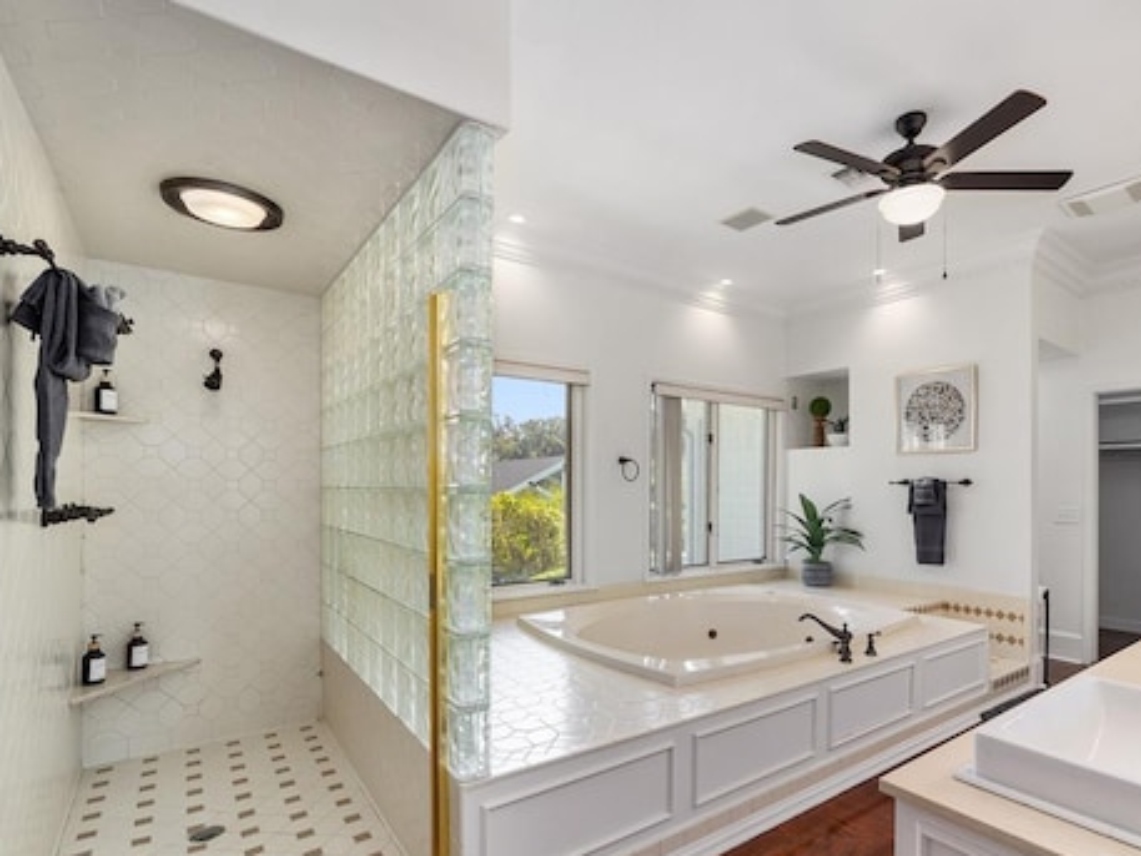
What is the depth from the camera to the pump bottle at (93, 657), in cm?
256.6
